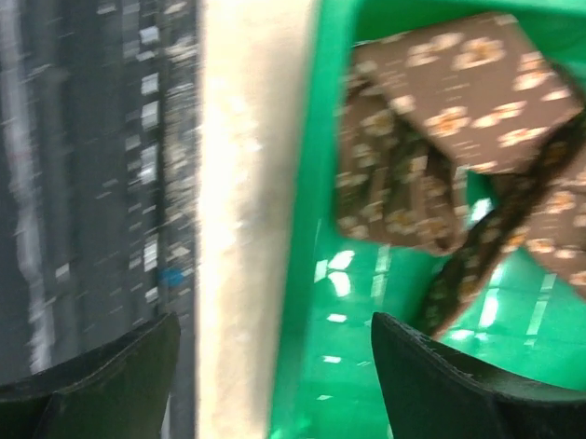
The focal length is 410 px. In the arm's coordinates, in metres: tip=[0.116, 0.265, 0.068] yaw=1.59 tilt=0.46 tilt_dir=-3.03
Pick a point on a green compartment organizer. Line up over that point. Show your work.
Green compartment organizer: pixel (529, 329)
Spot straight below the gripper: (279, 257)
Error right in the picture ≈ 0.131 m
Error up in the picture ≈ -0.038 m
Picture right, in the arm's axes = (cos(yaw), sin(yaw)) = (cos(1.59), sin(1.59)) = (-0.019, 1.000)
Picture up, in the arm's axes = (-sin(yaw), cos(yaw)) = (-1.000, -0.019)
Move = error right × picture right + error up × picture up = 0.131 × (-0.019, 1.000) + (-0.038) × (-1.000, -0.019) = (0.036, 0.132) m
Goal = tip + move = (0.116, 0.265) + (0.036, 0.132) = (0.152, 0.397) m
Distance to move = √(0.036² + 0.132²) = 0.137 m
Lined up to begin with (within 0.02 m)? 0.137 ≥ 0.02, so no
